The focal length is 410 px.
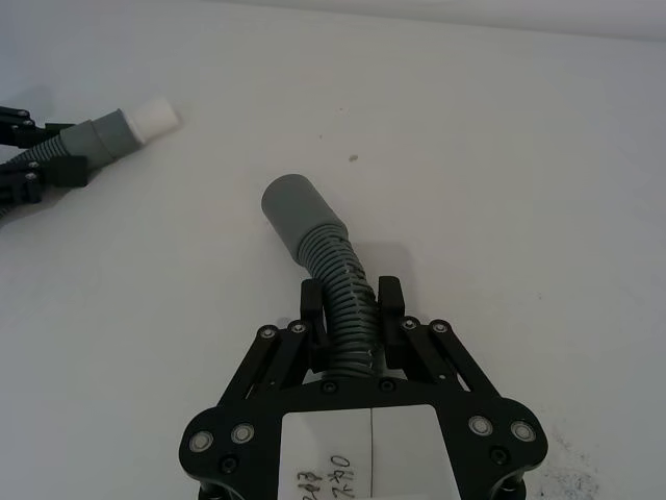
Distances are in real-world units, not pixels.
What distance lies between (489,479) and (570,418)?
0.227 ft

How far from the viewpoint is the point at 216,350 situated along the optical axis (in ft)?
0.567

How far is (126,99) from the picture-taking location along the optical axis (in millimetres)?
277

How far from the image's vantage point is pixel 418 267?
0.596ft

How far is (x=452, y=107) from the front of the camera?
0.233 meters

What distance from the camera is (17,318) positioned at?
19.5 centimetres

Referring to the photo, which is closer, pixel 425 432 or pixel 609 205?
pixel 425 432

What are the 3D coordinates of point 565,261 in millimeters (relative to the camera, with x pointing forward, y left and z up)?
(174, -99, -5)

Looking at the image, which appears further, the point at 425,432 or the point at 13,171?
the point at 13,171

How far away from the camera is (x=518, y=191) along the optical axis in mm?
197

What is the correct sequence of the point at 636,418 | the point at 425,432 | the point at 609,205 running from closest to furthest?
1. the point at 425,432
2. the point at 636,418
3. the point at 609,205

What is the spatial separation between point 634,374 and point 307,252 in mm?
133

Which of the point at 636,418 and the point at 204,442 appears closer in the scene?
the point at 204,442

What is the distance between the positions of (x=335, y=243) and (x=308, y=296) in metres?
0.027

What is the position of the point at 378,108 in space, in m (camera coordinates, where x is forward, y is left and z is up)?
(0.240, -0.025, 0.083)

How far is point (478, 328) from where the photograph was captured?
16.4cm

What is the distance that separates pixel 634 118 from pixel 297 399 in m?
0.224

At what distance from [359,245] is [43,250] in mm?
168

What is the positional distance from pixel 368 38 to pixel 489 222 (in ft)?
0.549

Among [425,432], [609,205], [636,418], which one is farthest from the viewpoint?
[609,205]

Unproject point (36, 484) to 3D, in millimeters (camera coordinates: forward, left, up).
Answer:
(154, 113, -89)

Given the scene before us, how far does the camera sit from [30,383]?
176 mm

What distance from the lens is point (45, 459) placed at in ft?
0.520
